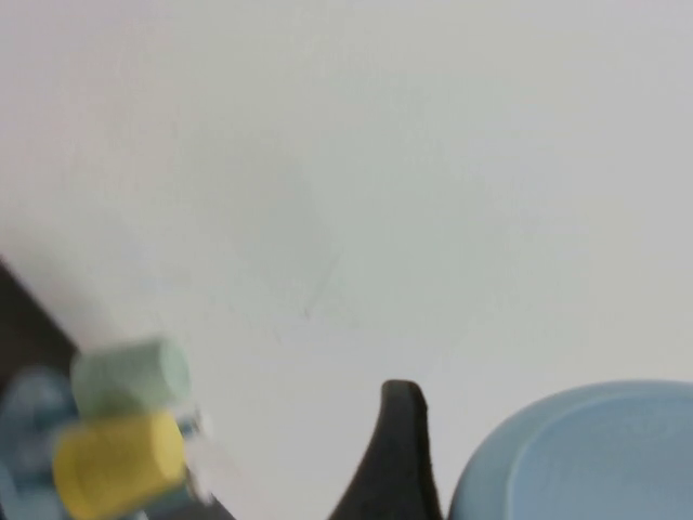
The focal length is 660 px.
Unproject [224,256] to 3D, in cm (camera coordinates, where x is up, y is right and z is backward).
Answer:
(1.1, -13.1, -69.4)

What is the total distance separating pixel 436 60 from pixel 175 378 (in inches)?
15.27

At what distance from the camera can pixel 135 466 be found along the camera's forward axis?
0.542 meters

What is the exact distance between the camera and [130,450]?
21.53 inches

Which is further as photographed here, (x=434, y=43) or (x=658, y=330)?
(x=658, y=330)

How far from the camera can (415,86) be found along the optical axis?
611 millimetres

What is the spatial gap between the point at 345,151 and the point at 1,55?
306mm

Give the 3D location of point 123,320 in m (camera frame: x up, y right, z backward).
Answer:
(-0.059, -0.248, -0.731)

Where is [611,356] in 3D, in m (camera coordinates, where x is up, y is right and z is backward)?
(-0.119, 0.344, -0.871)

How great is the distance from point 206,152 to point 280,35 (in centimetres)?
13.2

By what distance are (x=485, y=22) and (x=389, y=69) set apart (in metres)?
0.093

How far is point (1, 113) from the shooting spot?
0.585 metres

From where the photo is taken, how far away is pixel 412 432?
0.098 meters

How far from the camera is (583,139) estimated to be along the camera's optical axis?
0.671m

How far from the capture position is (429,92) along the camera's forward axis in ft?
2.022

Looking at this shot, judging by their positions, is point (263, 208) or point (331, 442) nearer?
point (263, 208)

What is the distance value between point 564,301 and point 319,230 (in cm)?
32.3

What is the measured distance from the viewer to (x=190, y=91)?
0.591 metres

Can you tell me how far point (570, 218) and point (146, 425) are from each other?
0.484m

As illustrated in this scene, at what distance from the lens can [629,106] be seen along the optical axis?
657 millimetres
